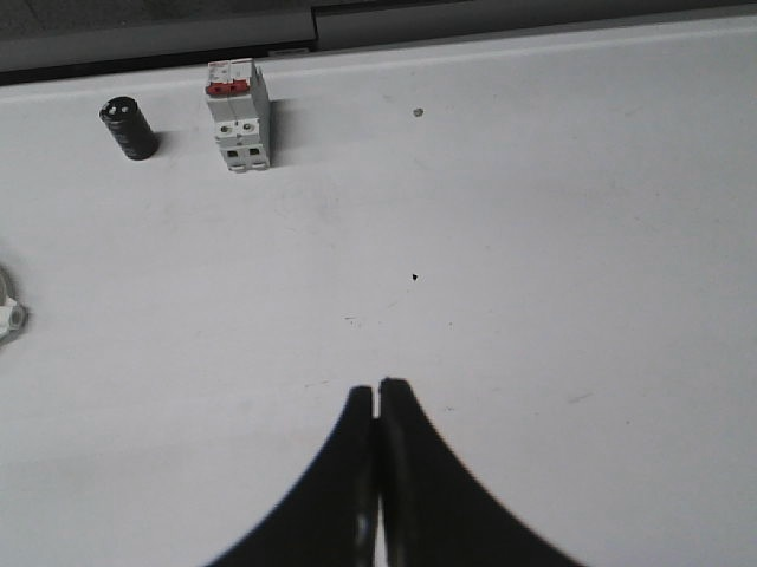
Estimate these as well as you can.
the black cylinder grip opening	1.1 inches
